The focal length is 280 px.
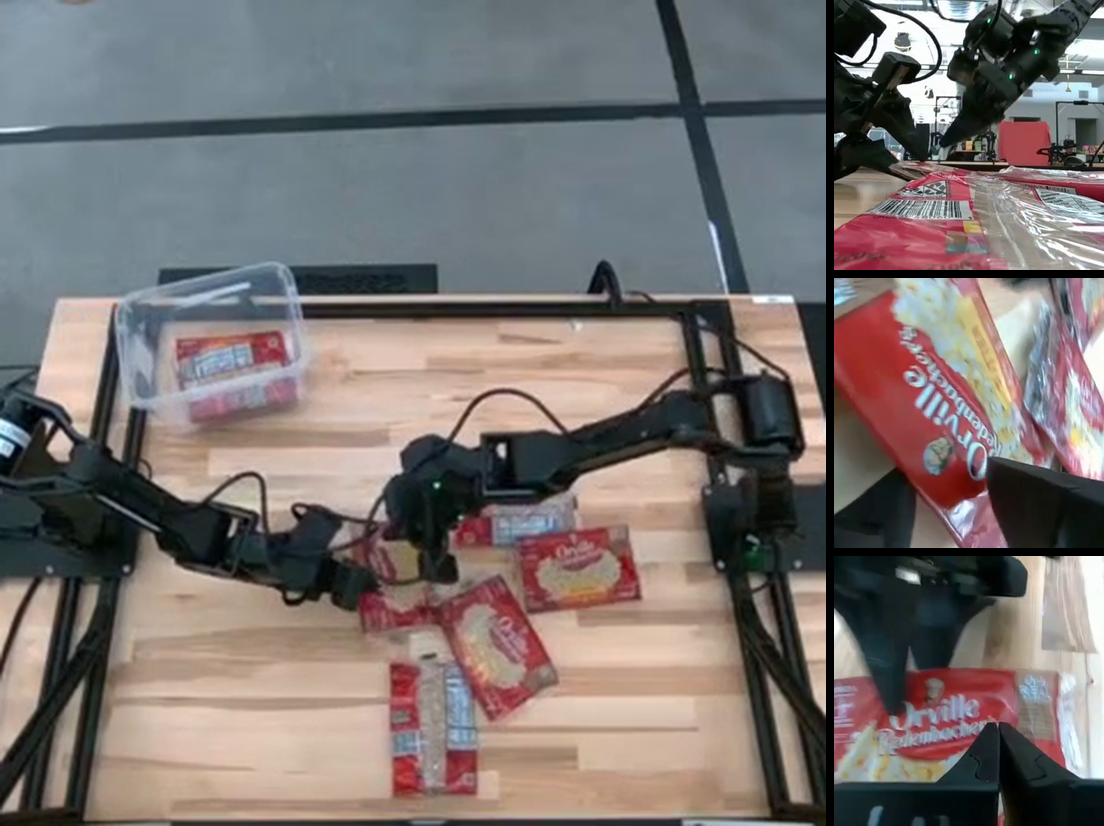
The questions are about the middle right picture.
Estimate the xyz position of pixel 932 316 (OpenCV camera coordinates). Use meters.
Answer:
(-0.014, -0.035, 0.103)

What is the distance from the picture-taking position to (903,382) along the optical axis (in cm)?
8.8

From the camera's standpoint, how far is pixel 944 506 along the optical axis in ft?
0.306

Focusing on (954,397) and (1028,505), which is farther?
(954,397)

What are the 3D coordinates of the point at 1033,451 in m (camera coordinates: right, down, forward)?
(0.033, 0.020, 0.156)

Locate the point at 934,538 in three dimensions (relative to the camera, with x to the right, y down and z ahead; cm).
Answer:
(-1.3, 4.8, 10.6)

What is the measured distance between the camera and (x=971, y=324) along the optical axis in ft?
0.401

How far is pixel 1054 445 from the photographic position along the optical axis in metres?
0.180

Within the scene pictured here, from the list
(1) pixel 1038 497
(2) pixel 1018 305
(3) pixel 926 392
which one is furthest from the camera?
(2) pixel 1018 305

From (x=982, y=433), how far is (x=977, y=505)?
2.7 centimetres

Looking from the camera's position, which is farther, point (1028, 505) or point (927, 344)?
point (927, 344)

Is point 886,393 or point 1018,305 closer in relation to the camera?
point 886,393

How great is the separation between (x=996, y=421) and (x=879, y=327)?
65 millimetres

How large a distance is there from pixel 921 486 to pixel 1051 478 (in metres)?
0.038

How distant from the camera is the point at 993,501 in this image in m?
0.099

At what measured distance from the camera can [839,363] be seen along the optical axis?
2.86 inches

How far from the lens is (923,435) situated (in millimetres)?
90

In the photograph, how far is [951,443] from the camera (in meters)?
0.098

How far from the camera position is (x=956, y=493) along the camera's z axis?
97 mm

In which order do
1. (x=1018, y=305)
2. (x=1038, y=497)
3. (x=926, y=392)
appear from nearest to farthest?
(x=1038, y=497) < (x=926, y=392) < (x=1018, y=305)

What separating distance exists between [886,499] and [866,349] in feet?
0.143

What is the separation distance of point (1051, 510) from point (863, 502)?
0.044 meters

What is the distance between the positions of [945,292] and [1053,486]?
0.082 meters
